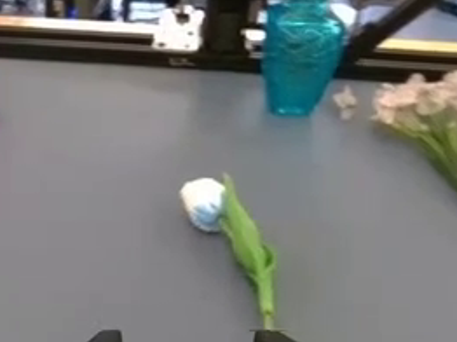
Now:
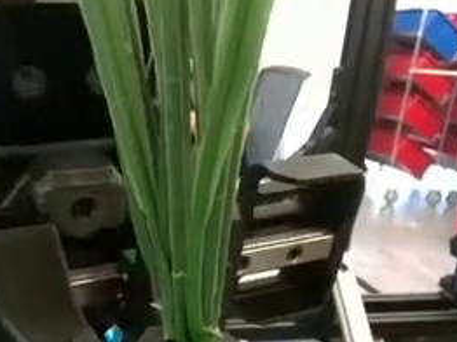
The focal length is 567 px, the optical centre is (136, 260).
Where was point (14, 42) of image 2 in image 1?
moved
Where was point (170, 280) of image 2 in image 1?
moved
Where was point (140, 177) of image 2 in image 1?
moved
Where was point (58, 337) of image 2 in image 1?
moved
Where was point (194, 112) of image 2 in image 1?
out of view
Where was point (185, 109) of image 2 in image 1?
out of view
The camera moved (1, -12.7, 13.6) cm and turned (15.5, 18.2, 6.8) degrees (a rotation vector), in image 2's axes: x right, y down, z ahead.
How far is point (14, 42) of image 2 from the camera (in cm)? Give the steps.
Same point in image 1: it moved, so can't triangulate
Estimated depth ≈ 13.5 cm
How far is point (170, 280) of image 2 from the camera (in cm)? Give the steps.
Same point in image 1: it moved, so can't triangulate
Estimated depth ≈ 9.7 cm
